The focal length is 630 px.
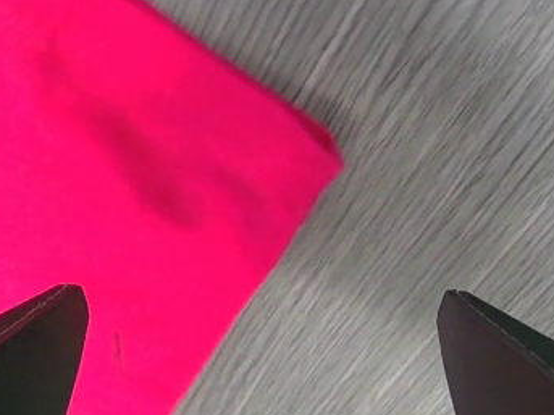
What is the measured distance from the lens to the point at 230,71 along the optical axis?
0.563 ft

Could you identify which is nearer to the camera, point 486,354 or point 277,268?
point 486,354

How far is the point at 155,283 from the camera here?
207mm

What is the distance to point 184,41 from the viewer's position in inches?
6.75

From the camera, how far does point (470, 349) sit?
12.7 centimetres

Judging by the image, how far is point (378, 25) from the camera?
0.521 feet

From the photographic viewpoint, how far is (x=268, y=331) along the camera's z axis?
0.205 m

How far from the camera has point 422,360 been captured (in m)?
0.195

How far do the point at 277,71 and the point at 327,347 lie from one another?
8.9 centimetres

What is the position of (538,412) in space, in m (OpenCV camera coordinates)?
(0.040, 0.031, 0.095)

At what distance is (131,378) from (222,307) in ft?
0.170

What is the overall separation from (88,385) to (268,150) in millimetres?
122

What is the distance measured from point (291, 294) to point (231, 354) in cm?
3.4

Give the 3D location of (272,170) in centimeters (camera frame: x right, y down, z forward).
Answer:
(-0.1, -1.0, 18.0)

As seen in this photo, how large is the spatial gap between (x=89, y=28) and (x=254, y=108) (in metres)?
0.052

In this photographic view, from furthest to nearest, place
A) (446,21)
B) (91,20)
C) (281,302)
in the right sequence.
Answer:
(281,302) > (91,20) > (446,21)

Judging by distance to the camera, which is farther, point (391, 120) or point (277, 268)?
point (277, 268)

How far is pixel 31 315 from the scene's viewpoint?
0.394ft

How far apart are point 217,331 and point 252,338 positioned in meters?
0.012

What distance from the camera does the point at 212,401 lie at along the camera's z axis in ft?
0.735

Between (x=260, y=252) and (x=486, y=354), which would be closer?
(x=486, y=354)

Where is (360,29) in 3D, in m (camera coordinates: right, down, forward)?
(0.021, -0.044, 0.160)

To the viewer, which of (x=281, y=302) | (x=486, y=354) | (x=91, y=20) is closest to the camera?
(x=486, y=354)
